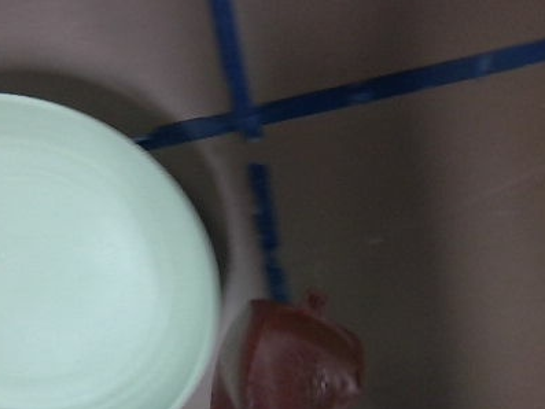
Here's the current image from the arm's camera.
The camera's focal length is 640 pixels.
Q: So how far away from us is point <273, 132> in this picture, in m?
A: I'd estimate 0.29 m.
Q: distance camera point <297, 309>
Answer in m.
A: Close to 0.16 m.
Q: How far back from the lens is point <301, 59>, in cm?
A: About 28 cm from the camera.
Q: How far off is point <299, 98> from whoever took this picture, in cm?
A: Roughly 29 cm from the viewpoint.
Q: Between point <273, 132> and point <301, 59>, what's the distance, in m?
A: My estimate is 0.03 m.
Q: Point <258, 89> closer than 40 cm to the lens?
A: Yes
